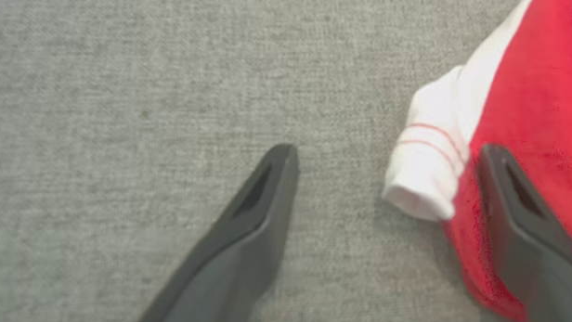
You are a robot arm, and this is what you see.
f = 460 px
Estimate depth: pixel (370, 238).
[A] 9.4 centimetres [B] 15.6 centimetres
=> [A] 9.4 centimetres
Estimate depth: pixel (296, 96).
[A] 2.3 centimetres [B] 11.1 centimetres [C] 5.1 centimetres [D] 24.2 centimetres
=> [B] 11.1 centimetres
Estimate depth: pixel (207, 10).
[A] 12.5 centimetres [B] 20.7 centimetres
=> [A] 12.5 centimetres
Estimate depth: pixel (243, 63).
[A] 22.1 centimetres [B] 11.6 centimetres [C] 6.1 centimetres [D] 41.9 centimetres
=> [B] 11.6 centimetres
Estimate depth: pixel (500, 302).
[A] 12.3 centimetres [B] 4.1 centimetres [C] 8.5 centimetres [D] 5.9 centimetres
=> [C] 8.5 centimetres
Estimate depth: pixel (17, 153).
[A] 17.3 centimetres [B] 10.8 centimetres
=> [B] 10.8 centimetres
